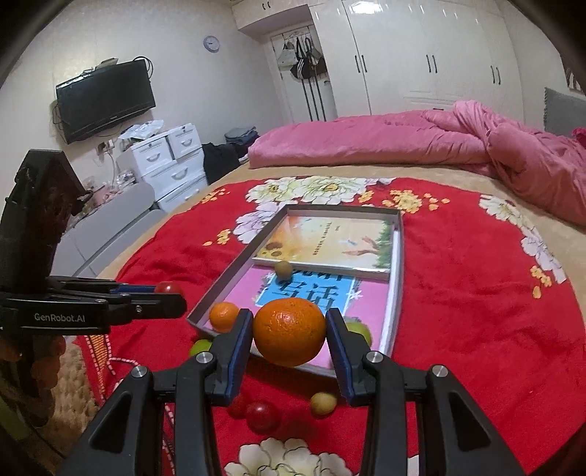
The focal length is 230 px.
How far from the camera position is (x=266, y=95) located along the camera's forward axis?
2.586 meters

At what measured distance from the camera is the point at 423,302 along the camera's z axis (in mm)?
226

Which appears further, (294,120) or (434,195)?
(294,120)

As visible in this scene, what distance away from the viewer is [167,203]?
128.2 centimetres

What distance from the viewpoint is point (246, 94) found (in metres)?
2.245

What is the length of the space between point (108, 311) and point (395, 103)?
2.767 meters

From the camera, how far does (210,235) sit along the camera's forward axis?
446 millimetres

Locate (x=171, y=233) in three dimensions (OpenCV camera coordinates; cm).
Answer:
(-29.4, -5.6, 49.6)

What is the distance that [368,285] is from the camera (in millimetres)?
273

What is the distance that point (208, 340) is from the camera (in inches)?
8.94

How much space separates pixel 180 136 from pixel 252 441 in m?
1.677

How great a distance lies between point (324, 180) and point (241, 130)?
6.664ft

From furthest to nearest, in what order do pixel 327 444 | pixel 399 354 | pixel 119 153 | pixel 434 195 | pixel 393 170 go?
pixel 119 153 → pixel 393 170 → pixel 434 195 → pixel 399 354 → pixel 327 444

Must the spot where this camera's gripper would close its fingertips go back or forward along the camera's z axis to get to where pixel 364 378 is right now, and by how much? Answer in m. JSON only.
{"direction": "back", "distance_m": 0.060}

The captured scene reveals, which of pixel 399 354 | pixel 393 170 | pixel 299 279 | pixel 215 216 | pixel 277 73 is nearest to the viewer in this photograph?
pixel 399 354

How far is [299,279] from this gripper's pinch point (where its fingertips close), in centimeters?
17.7

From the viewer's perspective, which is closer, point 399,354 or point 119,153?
point 399,354

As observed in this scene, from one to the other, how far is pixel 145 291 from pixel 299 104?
3563 mm

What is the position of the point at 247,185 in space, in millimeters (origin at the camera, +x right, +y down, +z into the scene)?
(-130, -209, 635)

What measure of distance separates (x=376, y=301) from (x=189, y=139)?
5.392 feet

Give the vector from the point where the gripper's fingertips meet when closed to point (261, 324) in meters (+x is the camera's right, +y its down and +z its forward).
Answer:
(-0.016, -0.002, -0.019)

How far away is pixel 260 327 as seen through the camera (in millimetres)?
110

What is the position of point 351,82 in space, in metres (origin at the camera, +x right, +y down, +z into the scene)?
(0.683, -1.949, 1.889)

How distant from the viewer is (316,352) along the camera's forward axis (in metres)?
0.108

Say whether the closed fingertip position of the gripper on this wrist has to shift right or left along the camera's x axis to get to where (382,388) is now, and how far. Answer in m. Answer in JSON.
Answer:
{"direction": "right", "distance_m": 0.029}

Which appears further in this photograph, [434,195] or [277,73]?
[277,73]

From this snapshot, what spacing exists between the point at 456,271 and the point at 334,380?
0.703 feet
